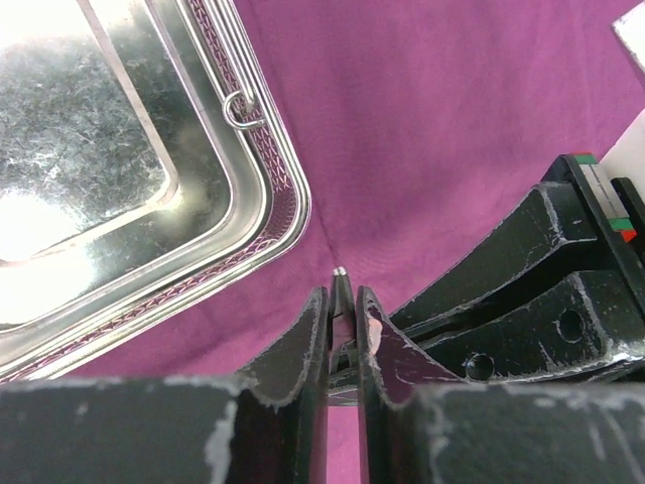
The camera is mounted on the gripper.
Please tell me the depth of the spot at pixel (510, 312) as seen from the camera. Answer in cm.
The camera is 12.1 cm from the spot at pixel (510, 312).
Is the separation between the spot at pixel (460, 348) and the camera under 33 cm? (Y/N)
Y
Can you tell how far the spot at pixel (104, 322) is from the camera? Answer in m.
The spot at pixel (104, 322) sits about 0.185 m away.
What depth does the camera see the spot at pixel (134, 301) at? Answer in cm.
Somewhere near 19.3 cm.
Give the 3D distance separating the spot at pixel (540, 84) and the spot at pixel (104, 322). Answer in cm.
About 37.4 cm apart.
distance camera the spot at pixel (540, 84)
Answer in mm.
366 mm, roughly.
